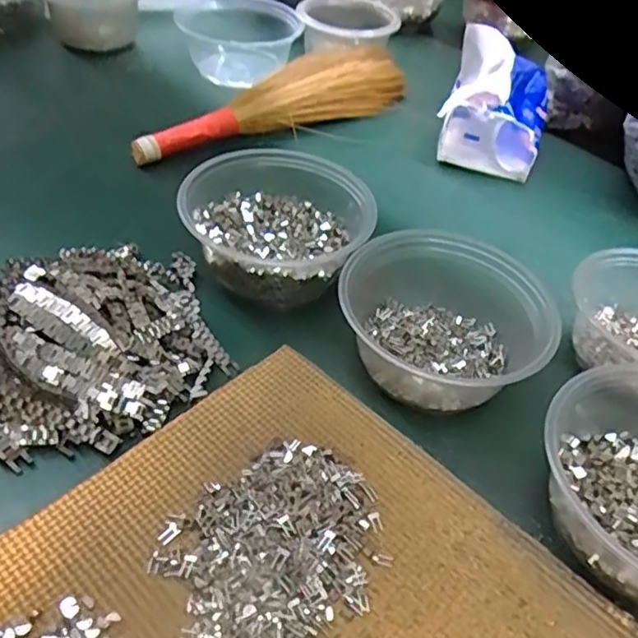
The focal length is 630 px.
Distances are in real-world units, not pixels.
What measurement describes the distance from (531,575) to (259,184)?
0.325 m

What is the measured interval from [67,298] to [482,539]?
0.884 feet

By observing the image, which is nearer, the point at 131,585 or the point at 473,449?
the point at 131,585

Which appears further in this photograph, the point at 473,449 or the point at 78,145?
the point at 78,145

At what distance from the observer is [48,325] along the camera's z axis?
35.4cm

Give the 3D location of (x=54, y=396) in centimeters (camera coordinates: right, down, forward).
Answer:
(-14.5, 4.3, 34.8)

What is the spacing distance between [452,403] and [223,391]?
13.9 centimetres

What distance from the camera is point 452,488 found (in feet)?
1.160

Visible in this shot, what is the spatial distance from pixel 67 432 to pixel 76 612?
0.100 meters

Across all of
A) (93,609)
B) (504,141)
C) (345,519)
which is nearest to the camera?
(93,609)

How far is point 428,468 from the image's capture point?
361mm

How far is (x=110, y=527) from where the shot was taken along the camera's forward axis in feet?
1.034

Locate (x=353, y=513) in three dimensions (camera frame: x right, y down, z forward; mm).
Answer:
(18, 101, 330)

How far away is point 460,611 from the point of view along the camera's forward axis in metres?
0.306

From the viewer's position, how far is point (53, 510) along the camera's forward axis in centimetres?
31.8

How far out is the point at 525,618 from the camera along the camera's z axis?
0.308 meters

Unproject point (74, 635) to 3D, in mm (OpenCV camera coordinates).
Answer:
(-106, 138, 275)

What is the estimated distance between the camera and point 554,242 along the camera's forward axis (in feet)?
1.834

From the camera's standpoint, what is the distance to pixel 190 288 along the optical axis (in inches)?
17.41

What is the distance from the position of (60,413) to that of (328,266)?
19.1 centimetres

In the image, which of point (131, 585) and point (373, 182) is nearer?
point (131, 585)

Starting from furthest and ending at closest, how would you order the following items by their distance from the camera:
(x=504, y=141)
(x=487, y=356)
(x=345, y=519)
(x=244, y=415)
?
(x=504, y=141) → (x=487, y=356) → (x=244, y=415) → (x=345, y=519)

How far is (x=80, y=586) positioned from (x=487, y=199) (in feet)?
1.547
